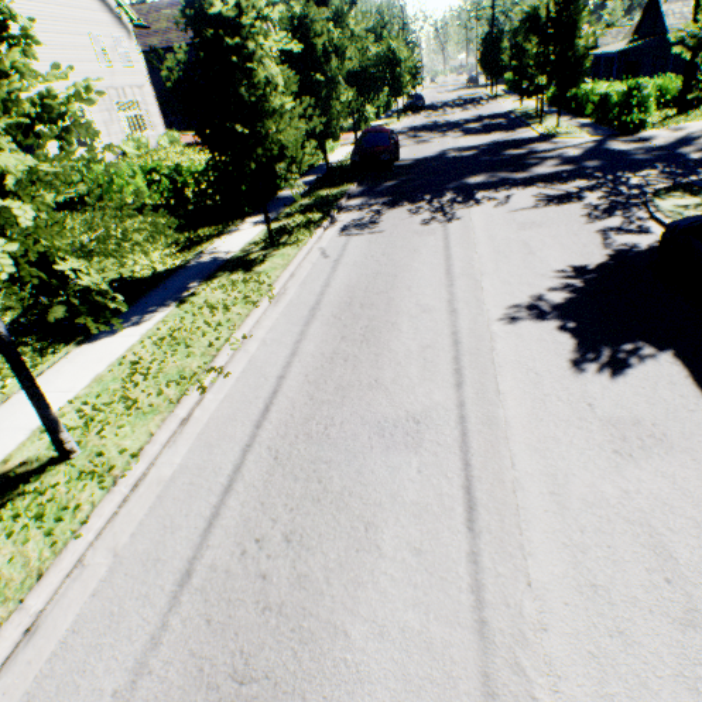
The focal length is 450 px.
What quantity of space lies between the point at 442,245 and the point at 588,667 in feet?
30.8

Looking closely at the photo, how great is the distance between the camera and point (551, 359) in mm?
6474

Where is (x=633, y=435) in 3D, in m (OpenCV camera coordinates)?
(3.23, 0.96, 5.02)

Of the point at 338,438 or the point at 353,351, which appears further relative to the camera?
the point at 353,351

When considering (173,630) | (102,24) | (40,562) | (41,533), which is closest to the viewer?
(173,630)

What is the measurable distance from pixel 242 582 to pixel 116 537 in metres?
1.65

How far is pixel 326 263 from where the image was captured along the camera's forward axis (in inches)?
443

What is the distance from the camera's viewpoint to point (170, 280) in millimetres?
11426

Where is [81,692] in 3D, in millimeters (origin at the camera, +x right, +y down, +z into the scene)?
(-2097, 2665, 3742)

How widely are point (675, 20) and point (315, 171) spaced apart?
119ft

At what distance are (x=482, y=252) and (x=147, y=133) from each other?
2692 cm

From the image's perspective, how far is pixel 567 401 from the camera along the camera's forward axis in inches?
223

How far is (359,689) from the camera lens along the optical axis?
11.2 feet

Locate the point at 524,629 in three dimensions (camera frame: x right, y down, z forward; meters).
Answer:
(1.37, 2.18, 3.55)

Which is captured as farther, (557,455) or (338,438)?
(338,438)

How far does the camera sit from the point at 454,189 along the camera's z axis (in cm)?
1591

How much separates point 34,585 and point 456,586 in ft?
12.9

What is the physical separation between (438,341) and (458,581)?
160 inches

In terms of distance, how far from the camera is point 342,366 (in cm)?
714

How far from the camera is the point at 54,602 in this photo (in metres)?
4.46

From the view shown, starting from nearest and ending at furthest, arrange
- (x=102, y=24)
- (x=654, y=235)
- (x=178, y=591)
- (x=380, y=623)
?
(x=380, y=623) → (x=178, y=591) → (x=654, y=235) → (x=102, y=24)

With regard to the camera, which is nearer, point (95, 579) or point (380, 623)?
point (380, 623)

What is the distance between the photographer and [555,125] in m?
25.6
